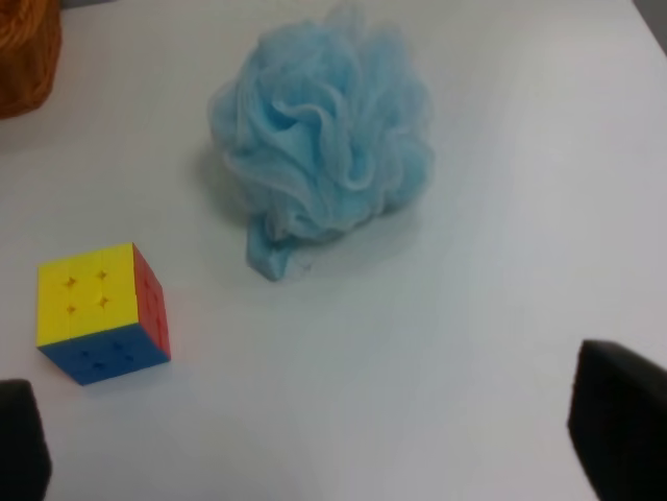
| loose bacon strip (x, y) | Not in frame. |
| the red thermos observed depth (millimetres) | No red thermos visible. |
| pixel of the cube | (x=99, y=310) |
